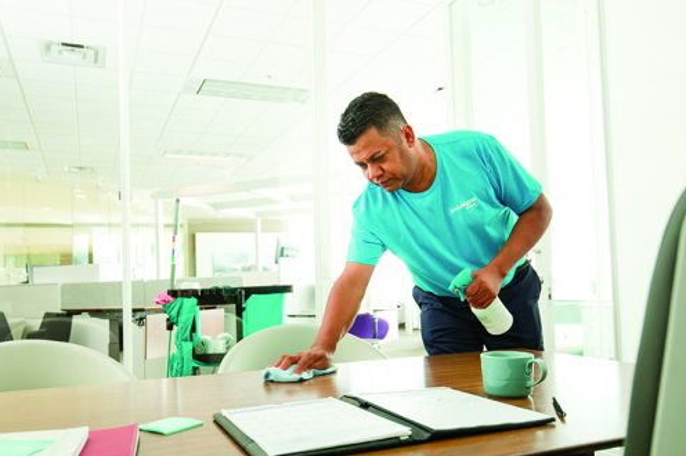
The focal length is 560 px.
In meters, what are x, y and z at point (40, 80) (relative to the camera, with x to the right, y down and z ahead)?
(-2.90, -1.41, 5.35)

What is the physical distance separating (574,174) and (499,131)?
0.76 m

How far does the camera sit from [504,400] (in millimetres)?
1067

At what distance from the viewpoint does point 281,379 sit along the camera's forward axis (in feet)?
4.16

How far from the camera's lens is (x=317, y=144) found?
13.0 ft

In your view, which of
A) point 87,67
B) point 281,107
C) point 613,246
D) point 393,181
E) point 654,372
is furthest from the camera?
point 281,107

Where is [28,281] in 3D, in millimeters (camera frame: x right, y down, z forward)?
(-2681, 453, 4670)

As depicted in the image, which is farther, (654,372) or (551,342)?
(551,342)

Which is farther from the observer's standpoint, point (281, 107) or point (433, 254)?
point (281, 107)

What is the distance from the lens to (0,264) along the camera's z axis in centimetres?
458

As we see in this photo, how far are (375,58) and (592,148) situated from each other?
8.44ft

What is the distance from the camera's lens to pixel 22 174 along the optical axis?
575cm

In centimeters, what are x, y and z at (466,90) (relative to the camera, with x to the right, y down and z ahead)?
(90, -100, 420)

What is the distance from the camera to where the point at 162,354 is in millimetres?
4182

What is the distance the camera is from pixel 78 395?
1171 mm

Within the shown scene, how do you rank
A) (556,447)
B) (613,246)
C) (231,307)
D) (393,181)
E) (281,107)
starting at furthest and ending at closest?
(281,107)
(231,307)
(613,246)
(393,181)
(556,447)

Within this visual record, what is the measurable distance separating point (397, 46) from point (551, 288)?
9.19 feet

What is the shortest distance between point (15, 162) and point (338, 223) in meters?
3.98

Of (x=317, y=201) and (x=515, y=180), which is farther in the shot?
(x=317, y=201)

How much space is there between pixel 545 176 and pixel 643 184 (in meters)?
0.56

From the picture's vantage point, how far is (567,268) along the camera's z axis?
3.32 meters

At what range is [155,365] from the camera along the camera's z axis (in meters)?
4.14

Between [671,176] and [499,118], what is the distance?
1478 mm
